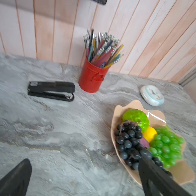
> which is nearer, the dark grapes located at (128,141) or pixel (7,80)
the dark grapes located at (128,141)
> Is pixel (24,187) nearer the camera than pixel (102,130) is?
yep
> is pixel (48,181) nearer to camera compared to pixel (145,104)
yep
> Quick one: depth of pixel (181,54)? I need it in mm.
roughly 650 mm
> In this photo, does pixel (117,143) lie less than 100 mm from the point the shot was taken from?
nope
